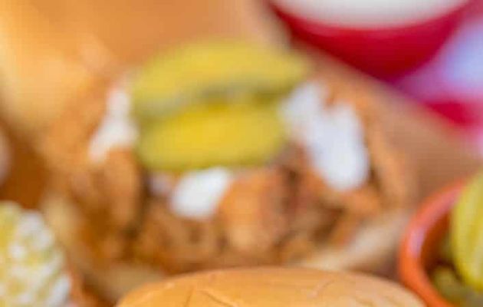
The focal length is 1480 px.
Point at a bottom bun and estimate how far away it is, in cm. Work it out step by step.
Location: (134, 275)
Edge pixels: (70, 253), (395, 247)
Size in pixels = sqrt((395 - 70)^2 + (253 - 247)^2) = 325 px
Real size: about 9.5 cm
Depth = focal length * real size / size in pixels = 1480 * 9.5 / 325 = 43.3 cm
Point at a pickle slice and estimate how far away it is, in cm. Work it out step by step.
Location: (212, 74)
Edge pixels: (131, 90), (304, 61)
Size in pixels = sqrt((304 - 131)^2 + (90 - 61)^2) = 175 px
Real size: about 5.3 cm
Depth = focal length * real size / size in pixels = 1480 * 5.3 / 175 = 44.8 cm
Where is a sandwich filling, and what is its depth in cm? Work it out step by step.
Location: (222, 162)
Edge pixels: (50, 165), (394, 159)
Size in pixels = sqrt((394 - 50)^2 + (165 - 159)^2) = 344 px
Real size: about 10.0 cm
Depth = focal length * real size / size in pixels = 1480 * 10.0 / 344 = 43.0 cm
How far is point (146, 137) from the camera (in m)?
0.436
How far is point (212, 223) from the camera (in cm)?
42.3
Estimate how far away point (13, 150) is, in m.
0.493
